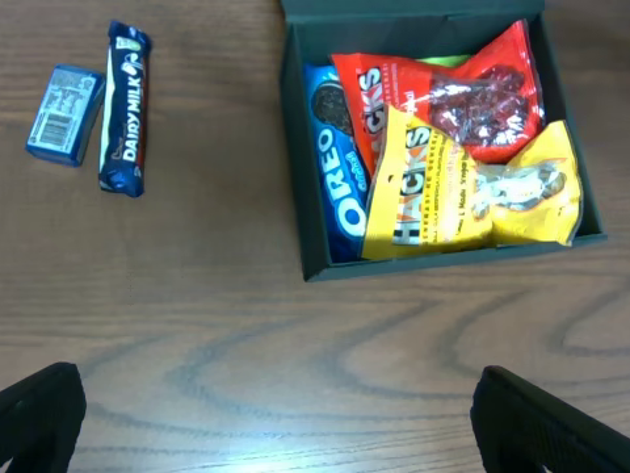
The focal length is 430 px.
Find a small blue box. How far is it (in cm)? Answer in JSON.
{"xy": [57, 142], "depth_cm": 33.2}
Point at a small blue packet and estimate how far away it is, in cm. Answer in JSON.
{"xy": [130, 46], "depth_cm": 35.2}
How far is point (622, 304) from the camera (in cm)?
36.3
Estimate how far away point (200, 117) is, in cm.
37.0
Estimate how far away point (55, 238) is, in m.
0.340
